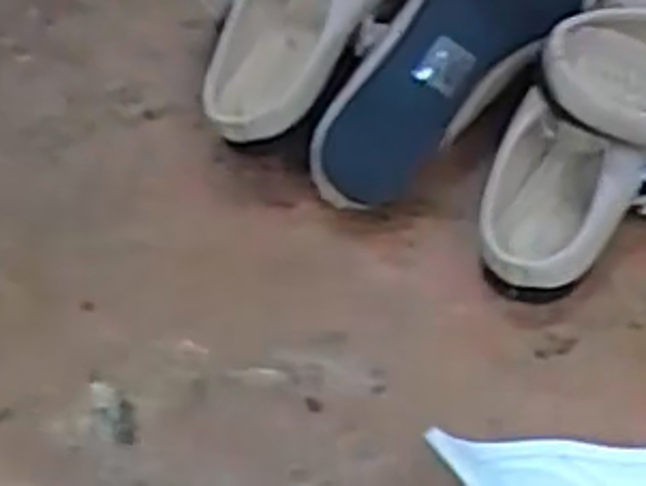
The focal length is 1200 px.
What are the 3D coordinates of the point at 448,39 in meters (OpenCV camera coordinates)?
(0.067, -0.108, 0.633)

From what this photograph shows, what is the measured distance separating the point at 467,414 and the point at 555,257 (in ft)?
0.28

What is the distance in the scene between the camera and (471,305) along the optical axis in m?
0.59

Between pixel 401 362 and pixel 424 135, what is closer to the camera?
pixel 401 362

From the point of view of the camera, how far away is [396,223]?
2.069ft

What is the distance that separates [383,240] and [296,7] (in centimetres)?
15.0

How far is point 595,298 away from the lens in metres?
0.59

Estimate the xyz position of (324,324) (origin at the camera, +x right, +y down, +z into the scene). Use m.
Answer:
(0.001, 0.039, 0.582)

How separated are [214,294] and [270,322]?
3.2 centimetres

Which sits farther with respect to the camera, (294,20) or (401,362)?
(294,20)

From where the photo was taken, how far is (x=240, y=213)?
0.64 metres

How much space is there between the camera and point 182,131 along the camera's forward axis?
685mm

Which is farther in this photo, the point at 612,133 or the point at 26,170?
the point at 26,170

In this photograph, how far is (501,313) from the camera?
0.59 m

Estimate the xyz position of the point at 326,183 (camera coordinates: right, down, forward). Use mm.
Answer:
(2, -31, 631)

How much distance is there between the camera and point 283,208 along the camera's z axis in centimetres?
63.9

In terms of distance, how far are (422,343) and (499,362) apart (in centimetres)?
3.8

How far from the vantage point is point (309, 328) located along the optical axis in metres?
0.58

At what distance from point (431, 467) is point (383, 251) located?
13.6 centimetres

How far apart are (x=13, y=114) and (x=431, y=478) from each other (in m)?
0.33

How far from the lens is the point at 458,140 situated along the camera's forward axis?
652 mm
